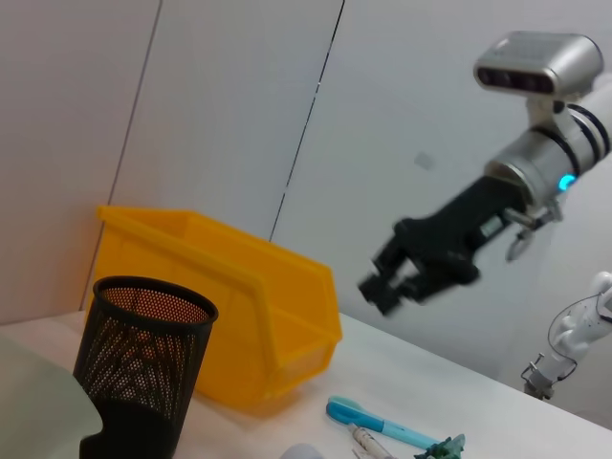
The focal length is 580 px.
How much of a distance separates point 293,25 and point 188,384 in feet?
1.847

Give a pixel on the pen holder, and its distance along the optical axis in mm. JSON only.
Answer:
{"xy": [144, 360], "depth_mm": 358}

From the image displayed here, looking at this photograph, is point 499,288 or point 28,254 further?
point 499,288

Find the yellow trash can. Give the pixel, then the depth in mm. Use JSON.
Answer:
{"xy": [239, 306], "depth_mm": 472}

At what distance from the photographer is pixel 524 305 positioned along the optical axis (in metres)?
0.851

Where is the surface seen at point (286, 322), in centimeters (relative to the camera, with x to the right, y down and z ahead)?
(-1.3, 9.2, 59.0)

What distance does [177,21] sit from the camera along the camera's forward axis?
584 mm

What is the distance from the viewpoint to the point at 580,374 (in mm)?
2267

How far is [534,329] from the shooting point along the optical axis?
2.396m

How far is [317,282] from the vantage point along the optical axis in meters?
0.581

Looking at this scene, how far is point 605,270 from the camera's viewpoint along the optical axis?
7.588 ft

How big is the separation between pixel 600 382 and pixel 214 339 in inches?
86.41

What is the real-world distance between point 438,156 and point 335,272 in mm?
242

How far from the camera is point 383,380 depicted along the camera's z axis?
67.4 cm

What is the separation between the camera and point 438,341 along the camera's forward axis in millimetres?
891

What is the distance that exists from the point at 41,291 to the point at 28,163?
12.9 centimetres

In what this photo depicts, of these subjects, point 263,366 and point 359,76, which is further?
point 359,76

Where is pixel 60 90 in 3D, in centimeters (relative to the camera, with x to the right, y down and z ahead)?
(-19.7, -11.7, 48.5)

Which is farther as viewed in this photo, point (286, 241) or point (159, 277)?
point (286, 241)

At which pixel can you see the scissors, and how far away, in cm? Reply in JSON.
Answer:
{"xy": [374, 421], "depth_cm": 53.8}
